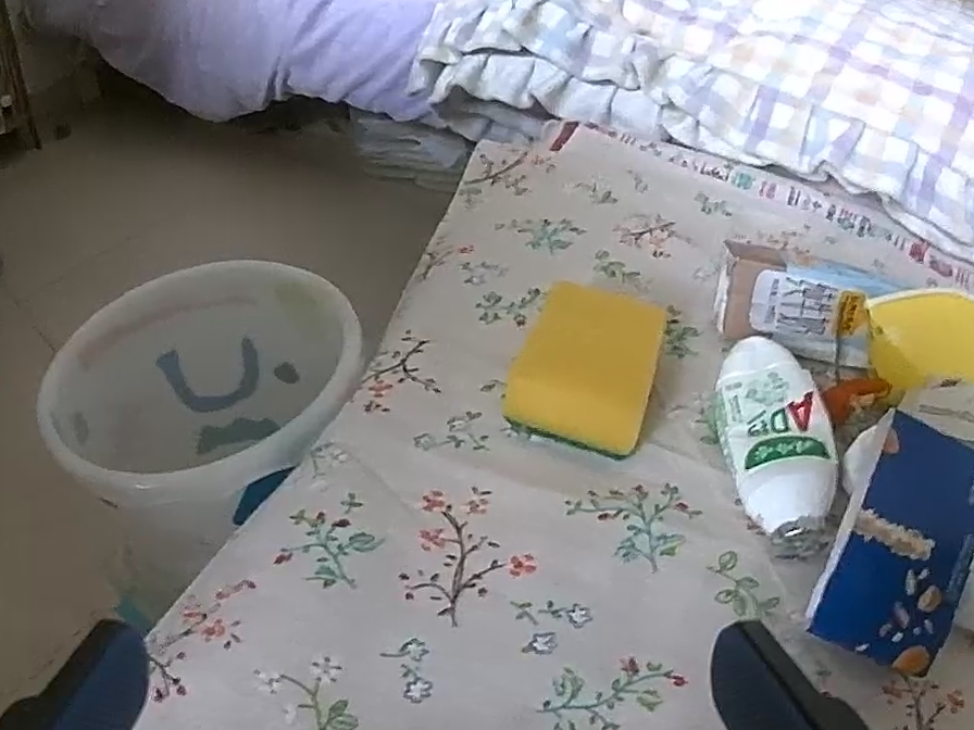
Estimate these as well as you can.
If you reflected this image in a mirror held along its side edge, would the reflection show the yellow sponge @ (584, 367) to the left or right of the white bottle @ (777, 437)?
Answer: Right
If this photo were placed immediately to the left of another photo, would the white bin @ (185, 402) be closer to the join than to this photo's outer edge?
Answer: No
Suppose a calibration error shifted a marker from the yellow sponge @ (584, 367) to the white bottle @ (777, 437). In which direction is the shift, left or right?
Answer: Right
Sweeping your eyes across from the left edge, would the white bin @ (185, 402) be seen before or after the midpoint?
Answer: Before
